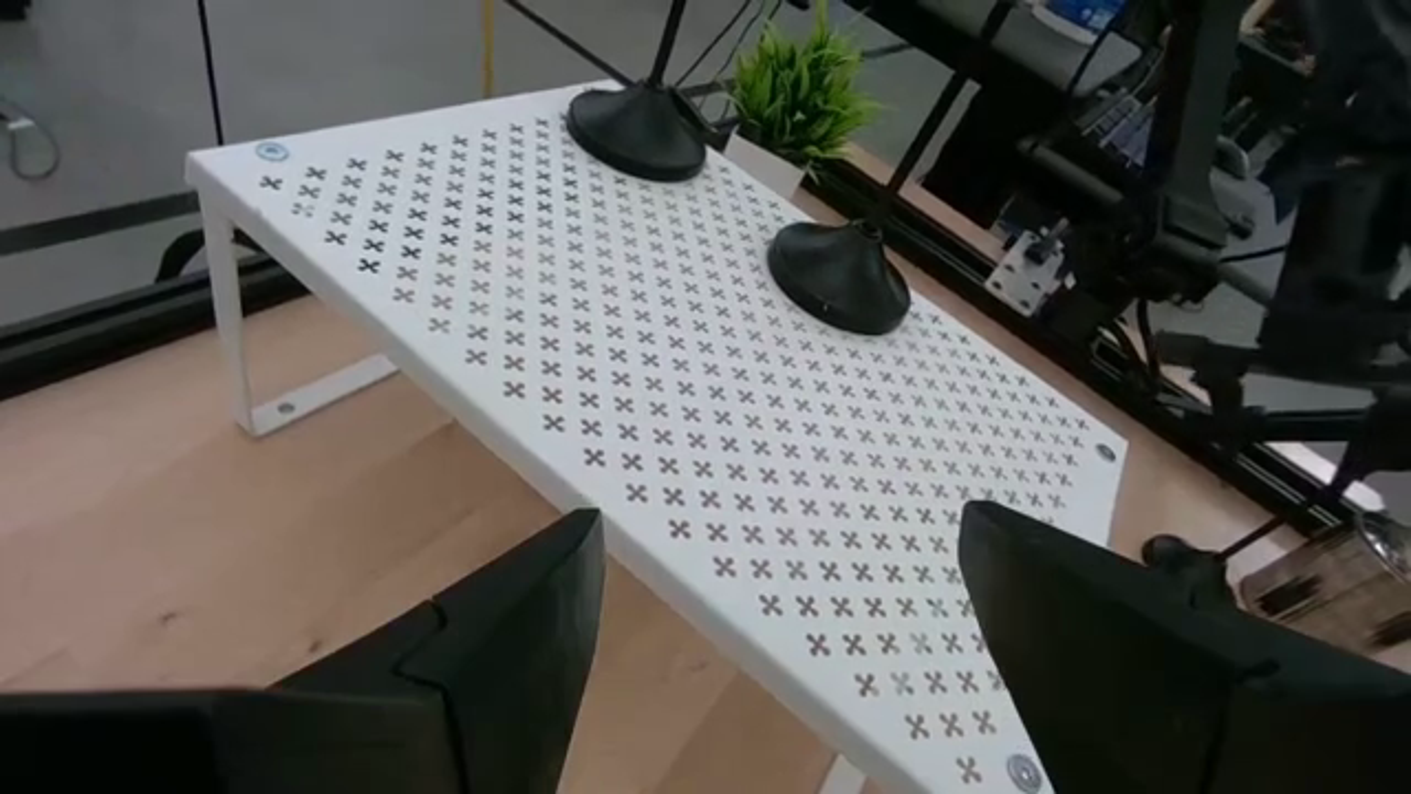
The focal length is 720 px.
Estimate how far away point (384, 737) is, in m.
0.050
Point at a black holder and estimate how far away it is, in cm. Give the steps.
Location: (629, 129)
Edges: (569, 105), (674, 91)
Apparent size = sqrt((674 - 569)**2 + (105 - 91)**2) = 106 px
Physical size ~ 4.9 cm
Depth = focal length * physical size / apparent size = 720 * 4.9 / 106 = 33.3 cm
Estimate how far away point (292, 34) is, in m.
2.179
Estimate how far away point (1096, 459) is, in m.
0.303
